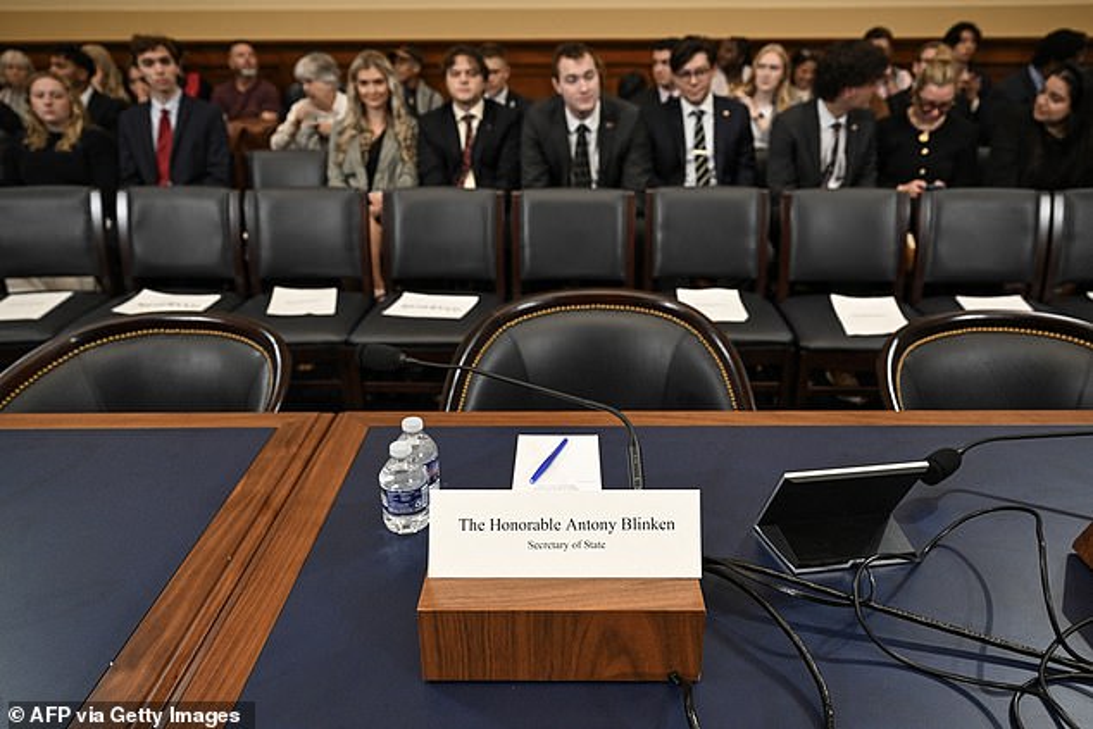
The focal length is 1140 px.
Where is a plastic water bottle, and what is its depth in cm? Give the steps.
Location: (404, 492)
Edge pixels: (399, 440), (409, 533)
Span in the image = √((409 - 399)² + (533 - 440)²) = 94 px
Real span ≈ 12.0 cm
Depth = focal length × real span / span in the image = 1140 × 12.0 / 94 = 145.5 cm
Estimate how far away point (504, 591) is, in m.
1.224
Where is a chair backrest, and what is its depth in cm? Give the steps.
Location: (600, 355)
Edge pixels: (455, 355), (738, 359)
Span in the image = √((738 - 455)² + (359 - 355)²) = 283 px
Real span ≈ 49.0 cm
Depth = focal length × real span / span in the image = 1140 × 49.0 / 283 = 197.4 cm
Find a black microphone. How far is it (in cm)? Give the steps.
Location: (402, 359)
Edge pixels: (364, 345), (640, 448)
Span in the image = √((640 - 364)² + (448 - 345)²) = 295 px
Real span ≈ 40.5 cm
Depth = focal length × real span / span in the image = 1140 × 40.5 / 295 = 156.5 cm
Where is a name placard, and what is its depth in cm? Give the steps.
Location: (564, 535)
Edge pixels: (430, 535), (699, 535)
Span in the image = 699 - 430 = 269 px
Real span ≈ 29.3 cm
Depth = focal length × real span / span in the image = 1140 × 29.3 / 269 = 124.2 cm
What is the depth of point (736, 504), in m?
1.530
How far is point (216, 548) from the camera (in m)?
1.442
